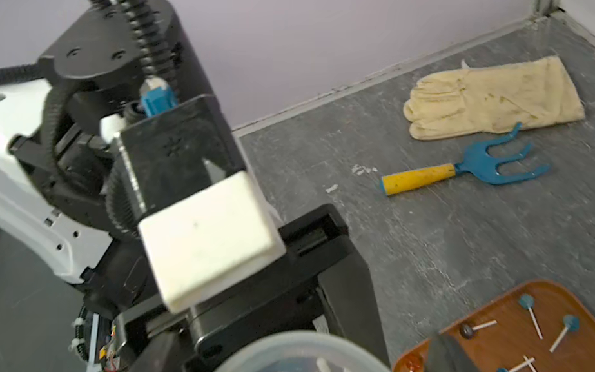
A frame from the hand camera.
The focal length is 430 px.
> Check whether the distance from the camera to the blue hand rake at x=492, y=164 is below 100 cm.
Yes.
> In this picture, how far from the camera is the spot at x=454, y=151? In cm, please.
63.4
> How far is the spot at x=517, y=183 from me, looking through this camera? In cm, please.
58.2
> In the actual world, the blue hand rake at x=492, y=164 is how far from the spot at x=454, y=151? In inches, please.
2.2
